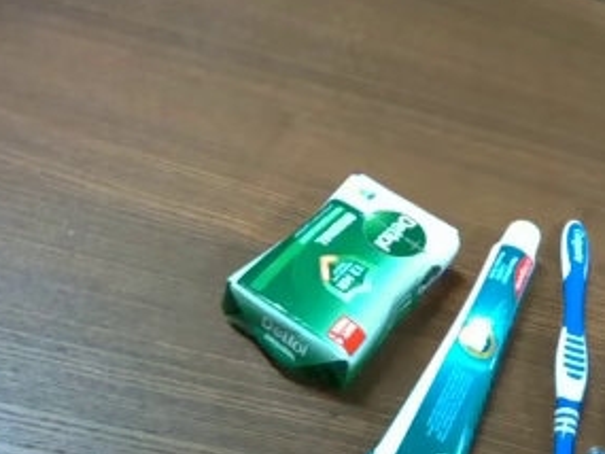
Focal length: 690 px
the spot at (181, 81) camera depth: 37.9 cm
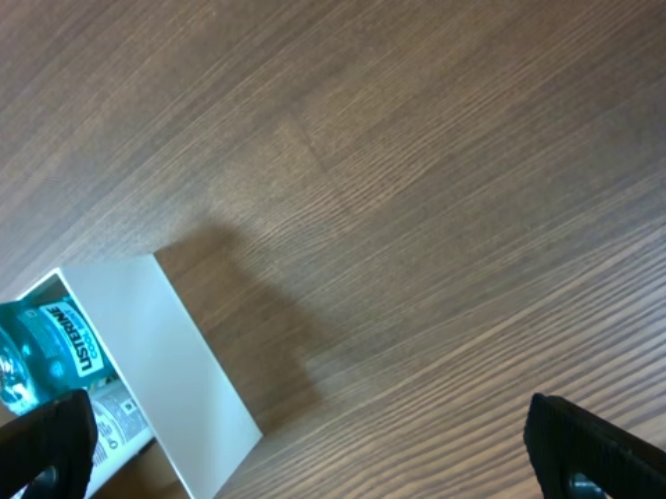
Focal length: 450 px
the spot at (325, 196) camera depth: 34.8 cm
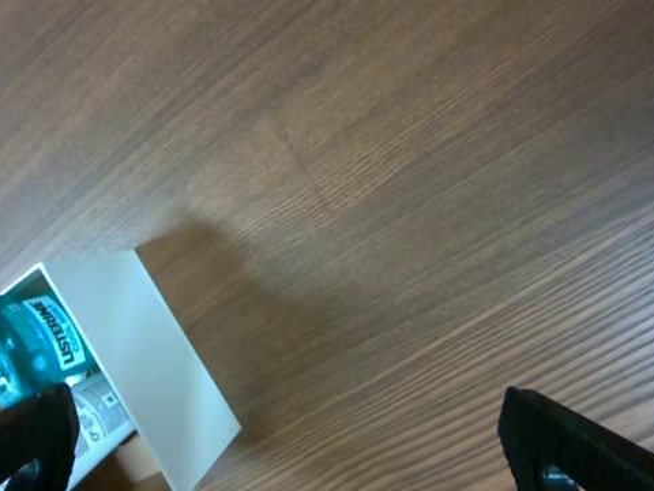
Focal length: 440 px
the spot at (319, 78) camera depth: 33.8 cm
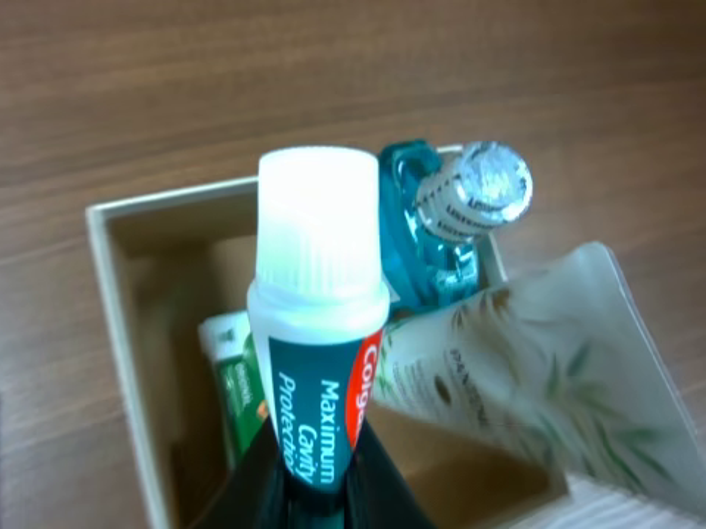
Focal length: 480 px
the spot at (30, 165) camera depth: 28.3 cm
